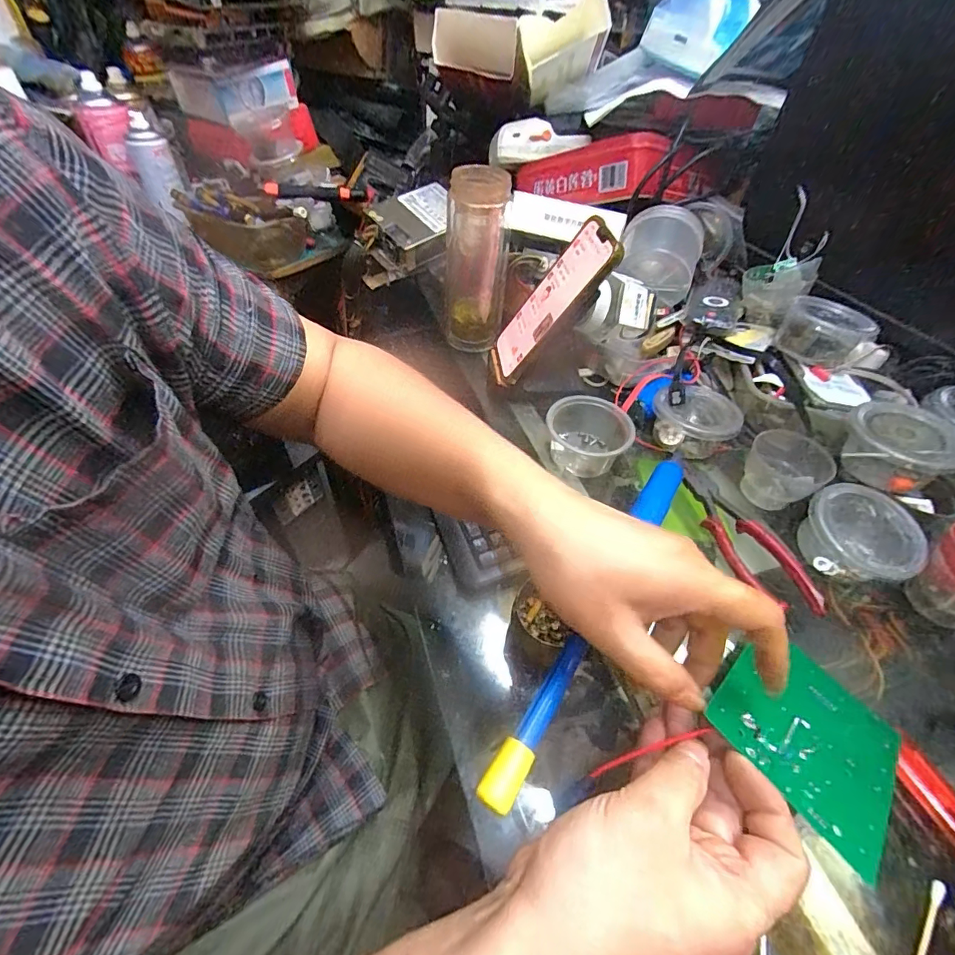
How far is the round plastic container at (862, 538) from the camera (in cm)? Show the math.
Opposite edges: (796, 542), (928, 542)
True size across the line of sight ≈ 10.4 cm
Size in the image = 928 - 796 = 132 px
Focal length ≈ 460 px
Distance from the camera = focal length · true size / size in the image = 460 · 10.4 / 132 = 36.2 cm
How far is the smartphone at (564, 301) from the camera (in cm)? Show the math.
Opposite edges: (611, 232), (496, 383)
True size across the line of sight ≈ 18.2 cm
Size in the image = √((611 - 496)² + (383 - 232)²) = 190 px
Distance from the camera = focal length · true size / size in the image = 460 · 18.2 / 190 = 44.1 cm
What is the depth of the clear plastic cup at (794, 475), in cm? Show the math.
Opposite edges: (743, 470), (837, 470)
True size across the line of sight ≈ 8.3 cm
Size in the image = 837 - 743 = 94 px
Distance from the camera = focal length · true size / size in the image = 460 · 8.3 / 94 = 40.6 cm
